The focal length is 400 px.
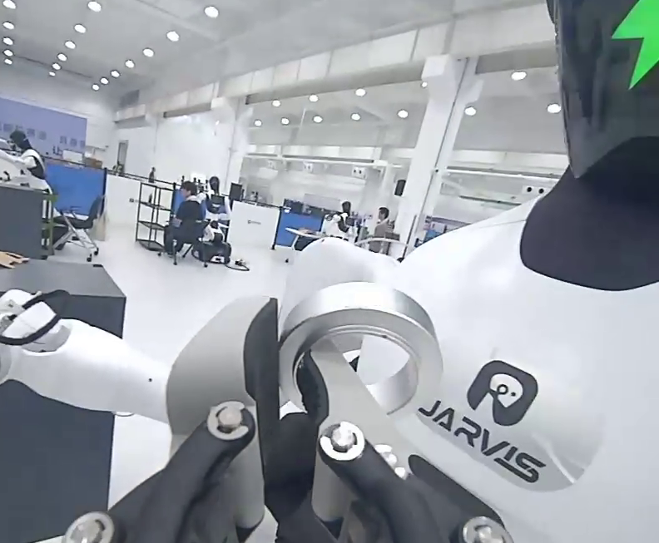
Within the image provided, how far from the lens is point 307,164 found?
752.4cm

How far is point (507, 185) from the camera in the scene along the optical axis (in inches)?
242.53

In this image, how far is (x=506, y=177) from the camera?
6168 millimetres

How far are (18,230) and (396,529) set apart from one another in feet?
11.665

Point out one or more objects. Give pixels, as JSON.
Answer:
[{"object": "large ring", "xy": [364, 343]}]

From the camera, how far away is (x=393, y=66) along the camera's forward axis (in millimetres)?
6406

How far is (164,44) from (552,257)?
28.249 ft

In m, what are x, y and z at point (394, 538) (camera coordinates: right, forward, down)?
(0.012, 0.066, 0.048)

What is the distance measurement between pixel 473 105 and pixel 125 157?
5.638 m

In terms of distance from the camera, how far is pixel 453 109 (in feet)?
19.644

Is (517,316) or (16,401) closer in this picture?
(517,316)

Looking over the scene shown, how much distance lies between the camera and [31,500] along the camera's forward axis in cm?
95.9

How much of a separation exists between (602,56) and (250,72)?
26.444 ft

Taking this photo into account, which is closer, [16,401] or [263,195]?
[16,401]

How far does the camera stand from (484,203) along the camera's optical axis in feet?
20.137

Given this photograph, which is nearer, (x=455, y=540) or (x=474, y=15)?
(x=455, y=540)

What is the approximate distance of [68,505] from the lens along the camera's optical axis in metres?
1.039

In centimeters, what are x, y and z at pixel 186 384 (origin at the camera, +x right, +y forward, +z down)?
(-3.5, 9.4, 2.8)
